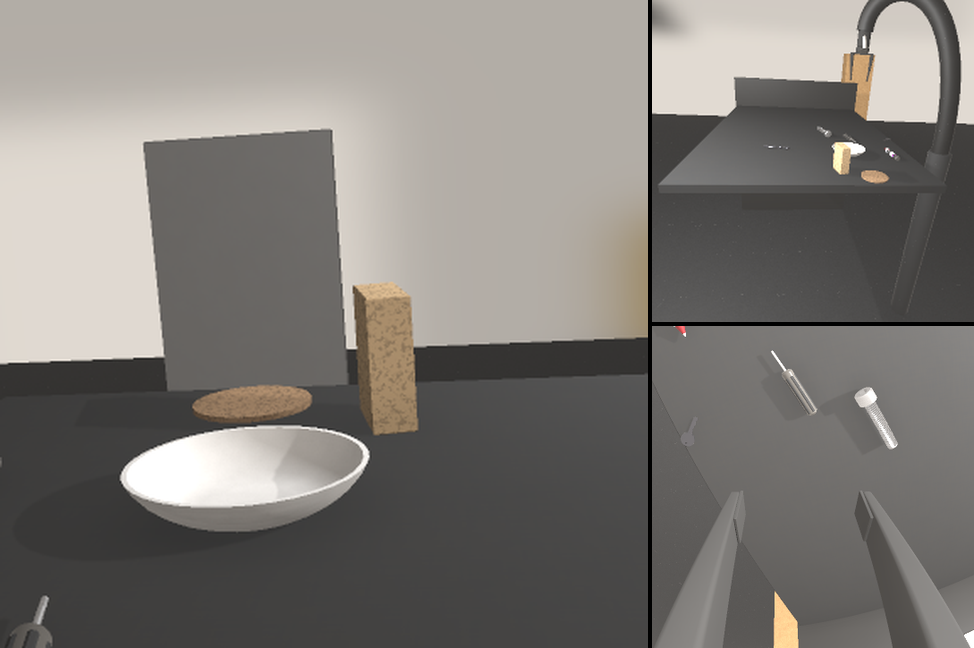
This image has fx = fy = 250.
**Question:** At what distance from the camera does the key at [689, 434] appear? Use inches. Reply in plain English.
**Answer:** Estimated at 14.4 in.

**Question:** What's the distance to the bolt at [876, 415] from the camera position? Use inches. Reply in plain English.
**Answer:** Around 14.4 in.

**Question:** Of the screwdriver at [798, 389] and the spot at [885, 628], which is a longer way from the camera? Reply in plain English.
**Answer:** The spot at [885, 628] sits farther back.

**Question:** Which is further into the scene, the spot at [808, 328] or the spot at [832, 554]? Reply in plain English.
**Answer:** It's the spot at [832, 554].

